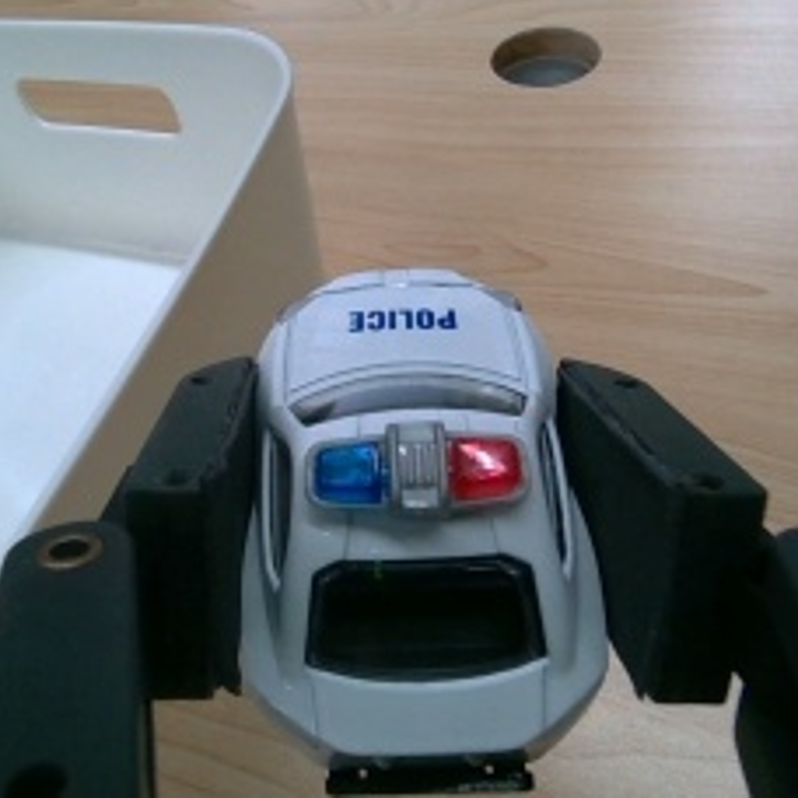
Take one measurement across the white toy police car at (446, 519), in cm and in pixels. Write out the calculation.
Actual size ≈ 3.8 cm
Endpoints: (257, 519), (579, 519)
Apparent size = 579 - 257 = 322 px
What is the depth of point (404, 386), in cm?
8.9
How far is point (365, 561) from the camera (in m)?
0.080
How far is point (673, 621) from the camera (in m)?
0.075
